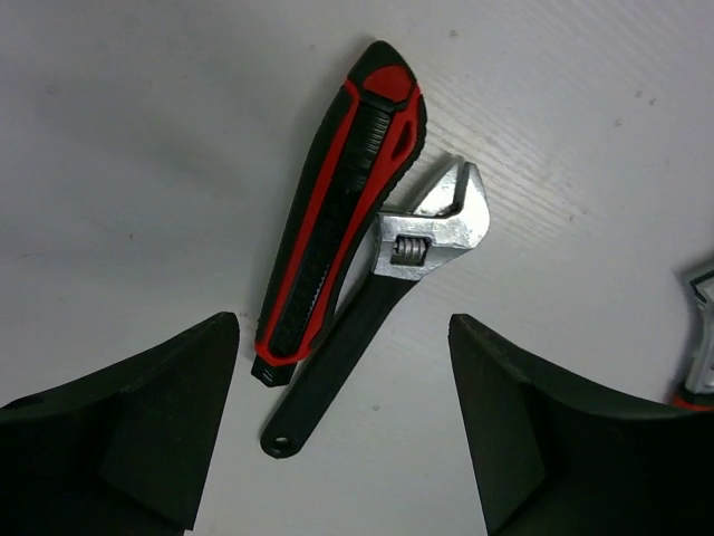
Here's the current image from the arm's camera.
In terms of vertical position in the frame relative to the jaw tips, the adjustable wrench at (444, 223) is further up.
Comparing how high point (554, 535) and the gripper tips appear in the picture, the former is lower.
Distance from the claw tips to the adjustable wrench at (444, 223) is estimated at 69 mm.
